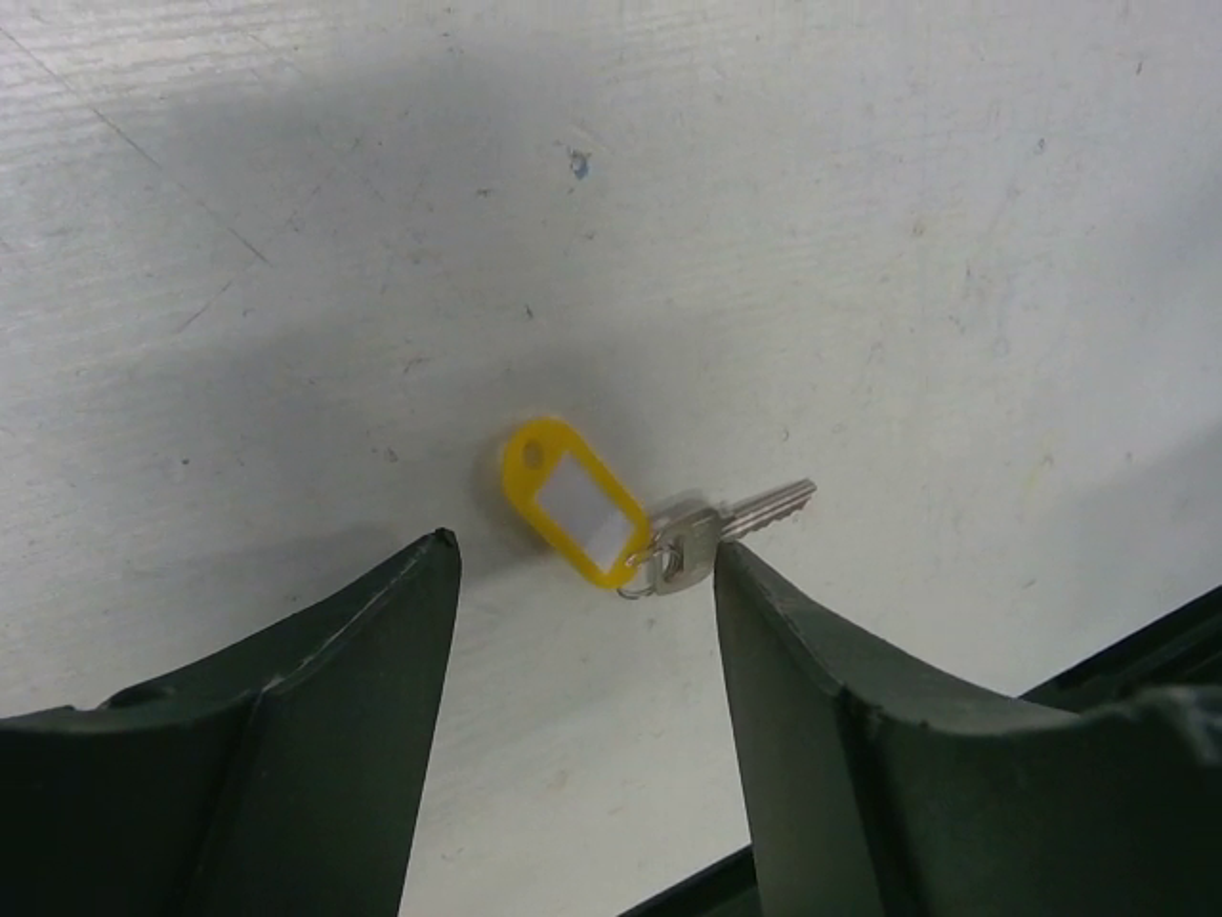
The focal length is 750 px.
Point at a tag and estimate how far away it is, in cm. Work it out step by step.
Pixel: (562, 488)
Edges: (542, 537), (608, 471)
Apparent span = √((608 − 542)² + (537 − 471)²) = 93 px
Physical span ≈ 2.1 cm
Depth = focal length × physical span ÷ apparent span = 750 × 2.1 ÷ 93 = 16.9 cm
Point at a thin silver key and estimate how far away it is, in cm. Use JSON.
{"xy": [690, 539], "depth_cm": 19.2}
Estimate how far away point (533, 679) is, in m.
0.19
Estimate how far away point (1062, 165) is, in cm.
20.2
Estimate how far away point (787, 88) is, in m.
0.16
